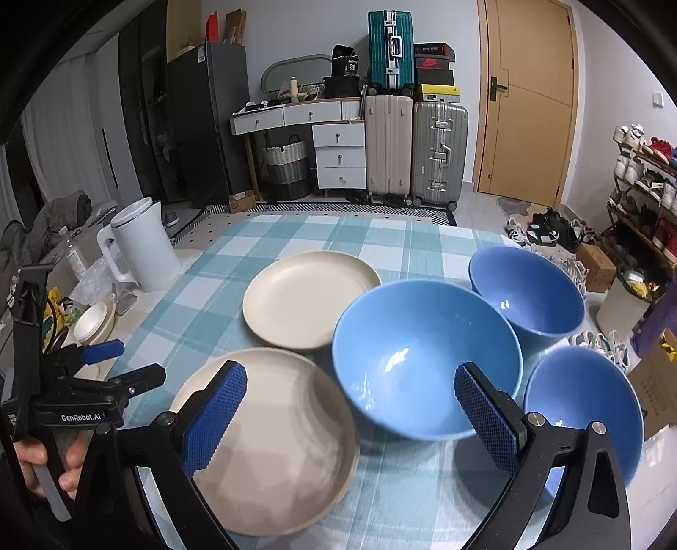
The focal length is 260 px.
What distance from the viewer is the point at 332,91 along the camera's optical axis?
1.434 m

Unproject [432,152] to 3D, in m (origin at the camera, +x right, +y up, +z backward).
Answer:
(0.573, 0.969, -1.563)

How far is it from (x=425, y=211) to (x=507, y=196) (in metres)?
1.136

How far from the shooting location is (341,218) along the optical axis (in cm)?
63.2

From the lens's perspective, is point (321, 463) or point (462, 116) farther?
point (462, 116)

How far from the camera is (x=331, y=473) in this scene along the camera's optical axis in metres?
0.205

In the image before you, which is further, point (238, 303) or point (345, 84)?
point (345, 84)

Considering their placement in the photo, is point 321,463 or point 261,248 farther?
point 261,248

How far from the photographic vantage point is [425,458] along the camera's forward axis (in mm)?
219

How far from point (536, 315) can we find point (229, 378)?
0.411m

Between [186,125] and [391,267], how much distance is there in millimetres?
2398

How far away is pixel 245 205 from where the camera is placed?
1.937 metres

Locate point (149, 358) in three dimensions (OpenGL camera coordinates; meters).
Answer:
(-0.339, -0.112, -0.328)

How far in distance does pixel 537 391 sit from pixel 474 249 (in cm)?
36.3

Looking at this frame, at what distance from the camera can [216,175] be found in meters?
1.889

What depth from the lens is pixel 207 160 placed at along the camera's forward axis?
1.804 metres

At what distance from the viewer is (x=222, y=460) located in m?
0.212

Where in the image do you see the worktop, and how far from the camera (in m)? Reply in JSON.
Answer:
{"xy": [295, 230], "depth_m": 0.601}
